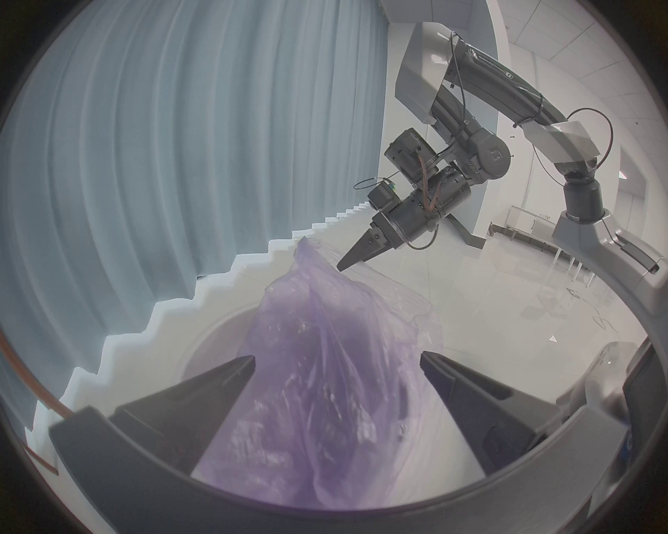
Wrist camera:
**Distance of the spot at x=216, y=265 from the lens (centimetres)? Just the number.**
61

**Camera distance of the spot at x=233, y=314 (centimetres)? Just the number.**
20

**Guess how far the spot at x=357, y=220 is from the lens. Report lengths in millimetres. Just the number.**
1500

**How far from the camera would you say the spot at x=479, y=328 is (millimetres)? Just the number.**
507

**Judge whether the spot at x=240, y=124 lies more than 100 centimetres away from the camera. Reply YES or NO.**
NO

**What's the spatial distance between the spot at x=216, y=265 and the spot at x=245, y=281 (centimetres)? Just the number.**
13

